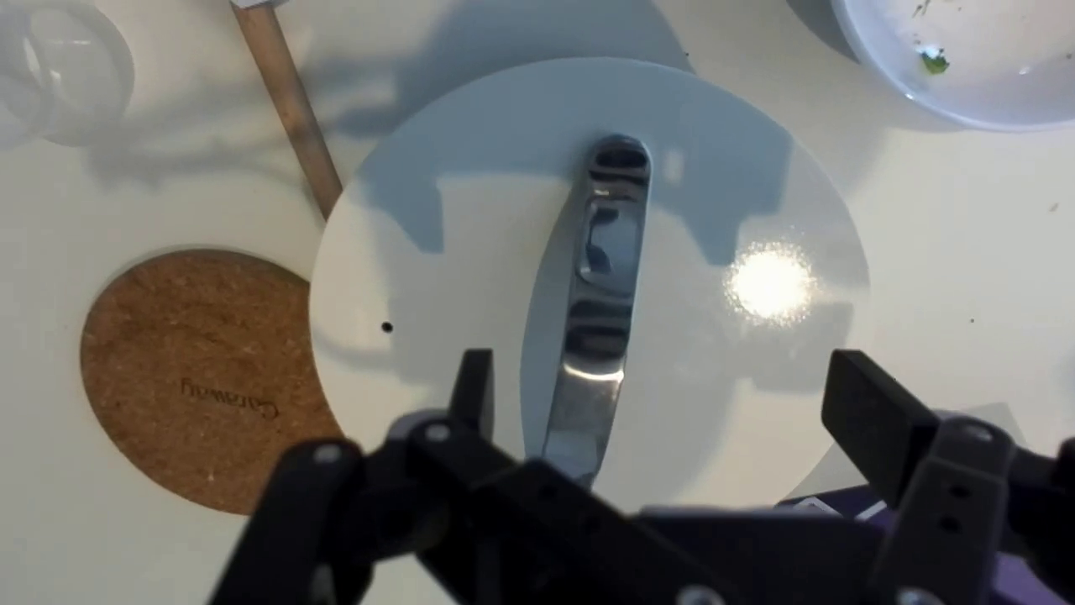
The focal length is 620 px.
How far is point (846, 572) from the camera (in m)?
0.084
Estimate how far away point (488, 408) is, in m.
0.139
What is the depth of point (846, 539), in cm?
9.0
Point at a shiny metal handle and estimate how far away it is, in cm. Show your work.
Location: (617, 165)
Opposite edges: (567, 305), (632, 315)
Apparent size = √((632 − 567)² + (315 − 305)²) = 66 px
Real size ≈ 2.1 cm
Distance = focal length × real size ÷ apparent size = 620 × 2.1 ÷ 66 = 19.7 cm
